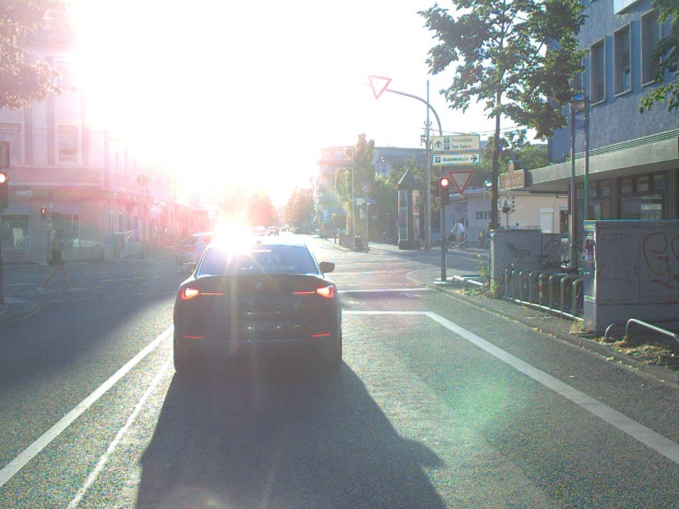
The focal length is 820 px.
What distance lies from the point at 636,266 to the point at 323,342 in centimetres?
604

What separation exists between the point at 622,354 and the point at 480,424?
4476mm

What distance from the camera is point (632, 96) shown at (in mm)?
21867

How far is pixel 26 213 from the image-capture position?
43471 millimetres

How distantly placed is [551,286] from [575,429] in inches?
497

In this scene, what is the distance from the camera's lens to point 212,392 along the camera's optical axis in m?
8.00

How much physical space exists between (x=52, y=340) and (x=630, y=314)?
28.4 feet

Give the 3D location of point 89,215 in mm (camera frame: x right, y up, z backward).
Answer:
(-13767, 2022, -45525)

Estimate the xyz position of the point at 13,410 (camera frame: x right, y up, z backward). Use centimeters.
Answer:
(-288, -132, -735)

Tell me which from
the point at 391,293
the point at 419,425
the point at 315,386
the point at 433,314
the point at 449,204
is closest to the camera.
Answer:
the point at 419,425

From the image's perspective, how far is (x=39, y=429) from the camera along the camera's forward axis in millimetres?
6560

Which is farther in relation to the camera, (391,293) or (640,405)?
(391,293)

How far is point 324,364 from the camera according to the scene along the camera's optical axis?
9.26 meters

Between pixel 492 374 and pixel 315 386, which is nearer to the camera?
pixel 315 386

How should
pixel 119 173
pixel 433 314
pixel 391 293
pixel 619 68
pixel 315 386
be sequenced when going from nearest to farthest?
pixel 315 386
pixel 433 314
pixel 391 293
pixel 619 68
pixel 119 173

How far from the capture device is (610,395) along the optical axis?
7855 millimetres

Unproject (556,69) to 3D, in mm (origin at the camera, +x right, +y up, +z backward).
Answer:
(5016, 4062, -18834)

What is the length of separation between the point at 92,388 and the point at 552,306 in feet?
30.3

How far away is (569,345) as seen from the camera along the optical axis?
11532mm

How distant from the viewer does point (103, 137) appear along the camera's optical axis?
4588cm

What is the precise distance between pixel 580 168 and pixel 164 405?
55.4 feet

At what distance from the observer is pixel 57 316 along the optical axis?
16.2 meters

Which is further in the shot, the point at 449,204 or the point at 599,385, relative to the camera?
the point at 449,204
